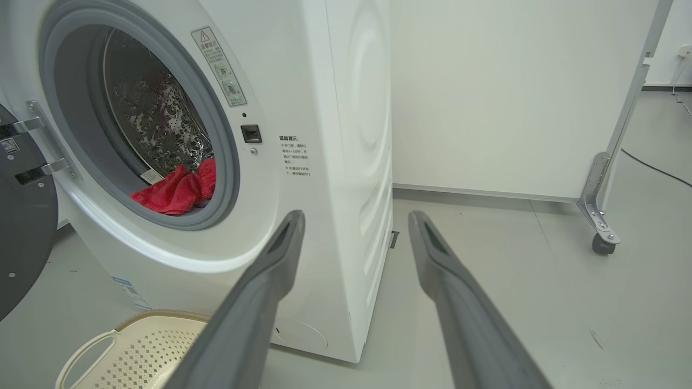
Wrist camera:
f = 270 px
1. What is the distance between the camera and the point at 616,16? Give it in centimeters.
54.1
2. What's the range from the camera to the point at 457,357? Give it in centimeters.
6.5
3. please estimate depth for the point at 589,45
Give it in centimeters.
58.5
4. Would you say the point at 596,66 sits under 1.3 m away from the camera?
Yes
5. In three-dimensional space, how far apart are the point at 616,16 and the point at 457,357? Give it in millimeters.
898
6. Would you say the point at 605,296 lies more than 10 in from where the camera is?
Yes
